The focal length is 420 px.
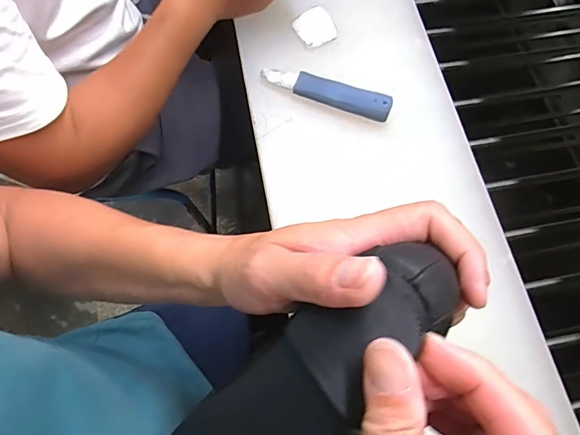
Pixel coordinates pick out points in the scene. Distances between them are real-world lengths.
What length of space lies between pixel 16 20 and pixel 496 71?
84.6cm

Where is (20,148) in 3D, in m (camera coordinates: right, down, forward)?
(-0.240, -0.061, 0.376)

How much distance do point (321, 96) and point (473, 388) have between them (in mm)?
386

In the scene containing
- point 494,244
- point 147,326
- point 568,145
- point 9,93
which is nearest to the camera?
point 9,93

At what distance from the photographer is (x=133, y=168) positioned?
644mm

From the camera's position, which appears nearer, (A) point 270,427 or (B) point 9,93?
(A) point 270,427

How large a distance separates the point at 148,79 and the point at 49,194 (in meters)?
0.164

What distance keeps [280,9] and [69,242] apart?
38.8 centimetres

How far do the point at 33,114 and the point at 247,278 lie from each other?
0.270 meters

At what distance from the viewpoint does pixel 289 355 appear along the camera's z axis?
213mm

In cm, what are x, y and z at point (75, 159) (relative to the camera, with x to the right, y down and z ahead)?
(-21.3, -5.7, 41.9)

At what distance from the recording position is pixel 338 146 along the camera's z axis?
19.17 inches

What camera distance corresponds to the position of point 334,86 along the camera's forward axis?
1.595ft

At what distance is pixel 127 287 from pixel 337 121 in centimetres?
29.9

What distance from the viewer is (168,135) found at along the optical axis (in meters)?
0.637

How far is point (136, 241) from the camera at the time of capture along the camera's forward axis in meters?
0.302

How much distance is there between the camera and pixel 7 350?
0.253 metres

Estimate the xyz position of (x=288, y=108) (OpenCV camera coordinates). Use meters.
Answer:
(-0.002, -0.128, 0.496)

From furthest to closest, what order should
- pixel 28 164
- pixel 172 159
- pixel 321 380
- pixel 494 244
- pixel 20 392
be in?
pixel 172 159 → pixel 494 244 → pixel 28 164 → pixel 20 392 → pixel 321 380

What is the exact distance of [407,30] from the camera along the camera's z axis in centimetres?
54.4

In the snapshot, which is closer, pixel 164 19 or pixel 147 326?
pixel 164 19

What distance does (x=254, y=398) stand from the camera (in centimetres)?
22.4

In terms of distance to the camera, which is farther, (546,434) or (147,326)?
(147,326)
